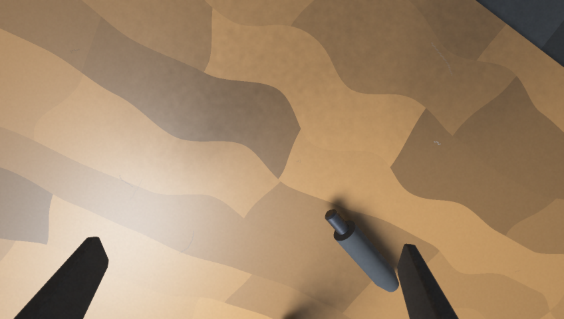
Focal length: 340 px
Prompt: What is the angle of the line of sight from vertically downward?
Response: 24 deg

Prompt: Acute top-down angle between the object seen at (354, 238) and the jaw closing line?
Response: 51 deg

